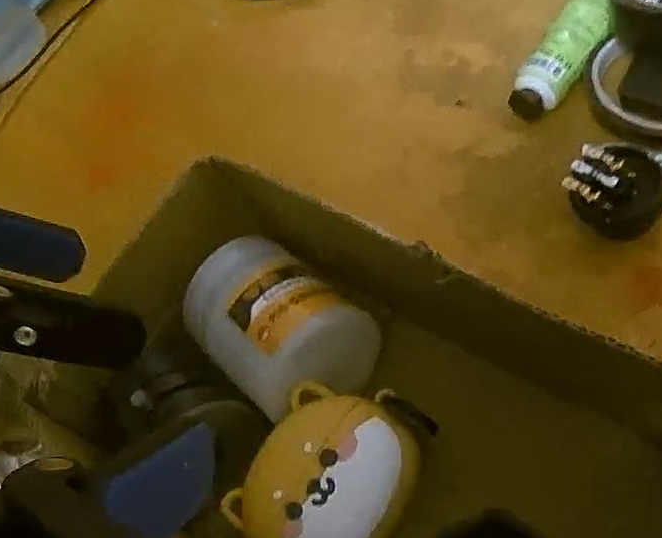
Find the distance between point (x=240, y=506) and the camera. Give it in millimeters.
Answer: 263 millimeters
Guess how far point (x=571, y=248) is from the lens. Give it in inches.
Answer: 11.9 inches
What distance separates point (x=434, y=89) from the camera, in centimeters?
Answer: 38.4 centimeters
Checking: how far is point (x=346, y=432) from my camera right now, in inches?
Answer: 9.8 inches
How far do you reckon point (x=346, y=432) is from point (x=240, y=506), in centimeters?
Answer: 5.2 centimeters
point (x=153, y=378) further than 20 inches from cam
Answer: No
